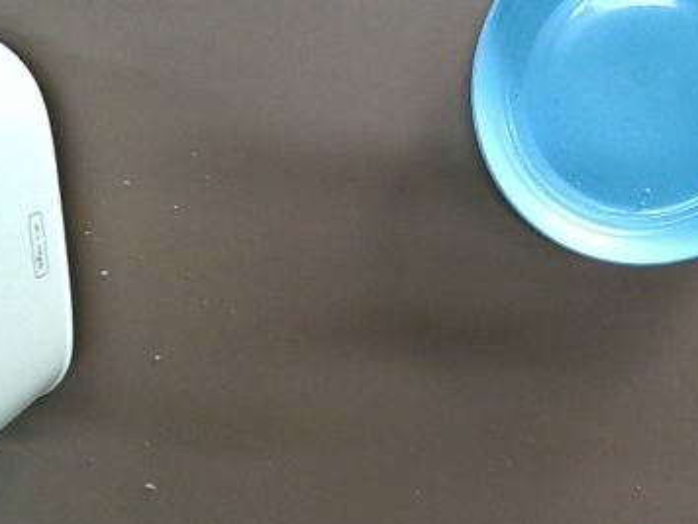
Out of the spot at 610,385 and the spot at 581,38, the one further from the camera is the spot at 610,385.
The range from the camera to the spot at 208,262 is 493 mm.
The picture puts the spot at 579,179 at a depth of 435 mm.
